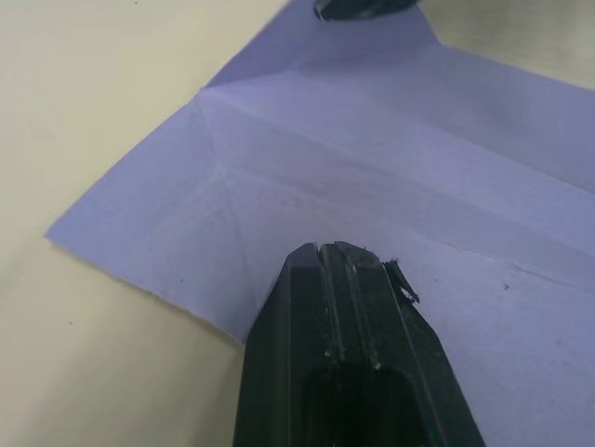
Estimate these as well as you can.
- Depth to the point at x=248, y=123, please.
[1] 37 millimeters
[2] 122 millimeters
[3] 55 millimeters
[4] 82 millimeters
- 2
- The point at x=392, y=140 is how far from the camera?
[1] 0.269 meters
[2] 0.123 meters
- 2
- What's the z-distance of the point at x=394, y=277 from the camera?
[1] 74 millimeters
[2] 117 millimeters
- 1
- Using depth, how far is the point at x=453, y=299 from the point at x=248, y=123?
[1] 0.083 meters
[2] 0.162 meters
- 1
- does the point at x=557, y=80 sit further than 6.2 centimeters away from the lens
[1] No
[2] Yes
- 2
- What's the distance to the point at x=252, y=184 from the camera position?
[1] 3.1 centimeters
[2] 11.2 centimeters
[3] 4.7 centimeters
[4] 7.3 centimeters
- 2
